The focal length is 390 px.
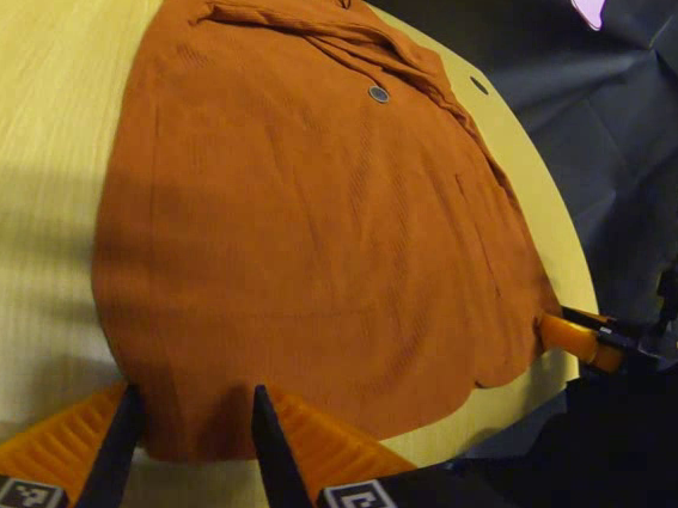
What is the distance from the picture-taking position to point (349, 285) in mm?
211

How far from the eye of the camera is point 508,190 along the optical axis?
0.427m

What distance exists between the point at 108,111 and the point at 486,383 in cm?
32.8

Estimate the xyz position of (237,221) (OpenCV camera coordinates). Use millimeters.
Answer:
(-49, -18, 182)

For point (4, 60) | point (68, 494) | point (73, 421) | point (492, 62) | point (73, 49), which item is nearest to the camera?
point (68, 494)

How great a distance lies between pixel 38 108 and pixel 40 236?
88 mm

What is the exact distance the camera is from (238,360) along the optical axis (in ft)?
0.508

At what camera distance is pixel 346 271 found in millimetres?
213

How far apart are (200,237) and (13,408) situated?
11.8 centimetres

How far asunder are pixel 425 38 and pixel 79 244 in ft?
2.533

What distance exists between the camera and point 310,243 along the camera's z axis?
0.205 meters

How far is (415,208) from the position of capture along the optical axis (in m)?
0.284

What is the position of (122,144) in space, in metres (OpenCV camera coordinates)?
(-0.105, -0.064, 0.161)

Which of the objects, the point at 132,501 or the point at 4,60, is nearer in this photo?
the point at 132,501

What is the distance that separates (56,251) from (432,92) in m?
0.443

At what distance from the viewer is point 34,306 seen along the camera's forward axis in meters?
0.110

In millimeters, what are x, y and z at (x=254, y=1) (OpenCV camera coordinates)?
(-57, -276, 290)

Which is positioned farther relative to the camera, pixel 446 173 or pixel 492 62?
pixel 492 62

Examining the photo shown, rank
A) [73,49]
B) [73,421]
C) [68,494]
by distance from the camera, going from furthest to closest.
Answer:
[73,49]
[73,421]
[68,494]

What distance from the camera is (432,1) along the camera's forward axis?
57.7cm

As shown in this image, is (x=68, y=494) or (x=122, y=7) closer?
(x=68, y=494)

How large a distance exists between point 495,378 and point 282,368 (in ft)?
0.655

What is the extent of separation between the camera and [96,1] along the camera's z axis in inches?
7.81
